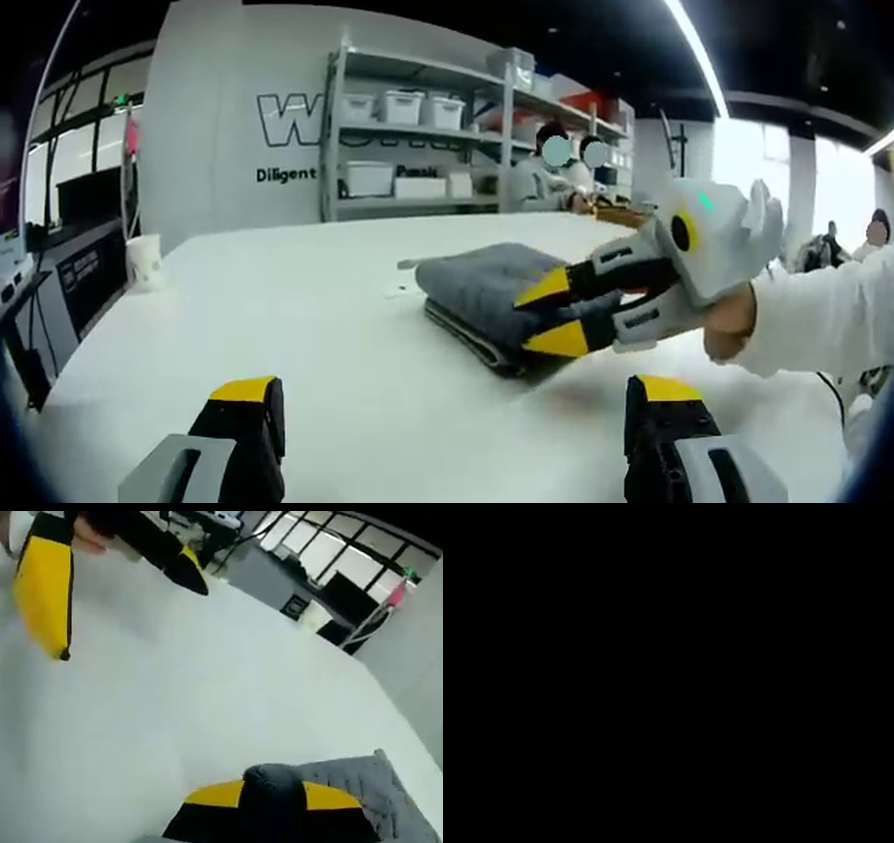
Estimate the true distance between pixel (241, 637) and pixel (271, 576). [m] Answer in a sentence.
A straight line from pixel (241, 637) to pixel (271, 576) would be 2.06 meters long.
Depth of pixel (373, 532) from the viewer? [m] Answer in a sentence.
Pixel (373, 532) has a depth from the camera of 3.03 meters.
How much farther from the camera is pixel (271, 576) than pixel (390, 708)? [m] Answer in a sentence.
Behind pixel (390, 708), at a greater camera distance, sits pixel (271, 576), by 1.52 meters.
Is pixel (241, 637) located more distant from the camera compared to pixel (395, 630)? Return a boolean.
false
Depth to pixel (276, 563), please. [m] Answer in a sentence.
By my estimate, pixel (276, 563) is 2.16 meters from the camera.
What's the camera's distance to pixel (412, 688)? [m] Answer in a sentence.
By my estimate, pixel (412, 688) is 1.87 meters from the camera.
